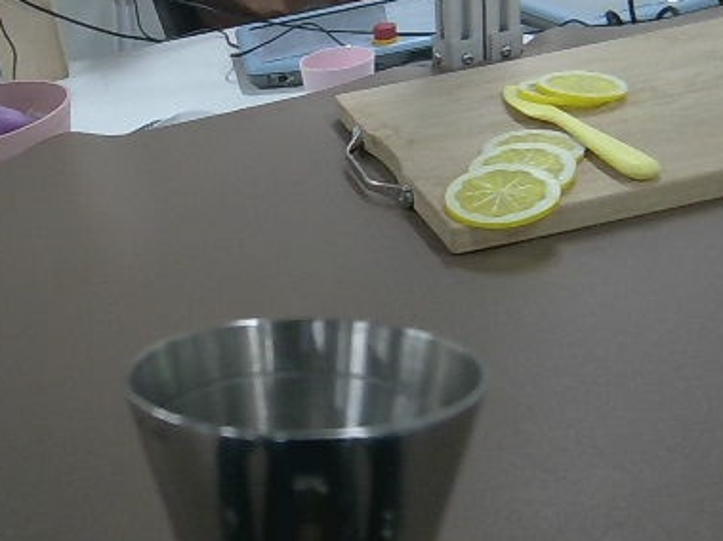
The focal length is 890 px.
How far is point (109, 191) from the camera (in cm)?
62.1
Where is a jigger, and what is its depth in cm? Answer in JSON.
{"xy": [304, 440], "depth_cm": 10.6}
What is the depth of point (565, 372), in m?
0.37
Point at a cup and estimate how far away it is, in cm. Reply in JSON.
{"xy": [334, 65], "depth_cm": 90.5}
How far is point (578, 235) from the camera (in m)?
0.47
